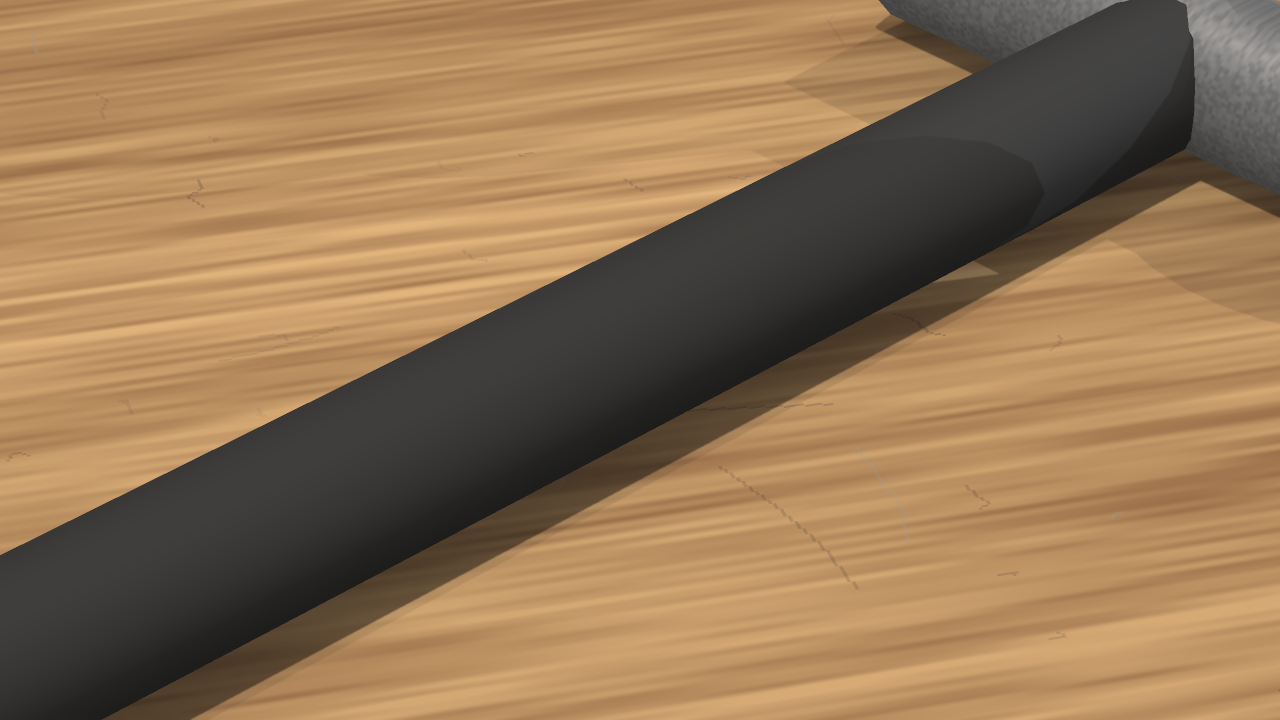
(1) Tell me the distance from the viewpoint to the surface at x=235, y=475.
Solution: Close to 69.7 centimetres.
(2) How far does the camera sit from the surface at x=1270, y=88?
Solution: It's about 79.8 centimetres away.
(3) The surface at x=208, y=519 to the surface at x=773, y=332, how far?
Solution: Looks like 10.0 centimetres.
(4) Quick one: depth of the surface at x=208, y=519?
Solution: 69.0 centimetres.
(5) the depth at the surface at x=863, y=51?
Solution: I'd estimate 85.1 centimetres.
(6) The surface at x=1137, y=461: more than 30 centimetres from the lens or not? Answer yes or no.
Solution: yes
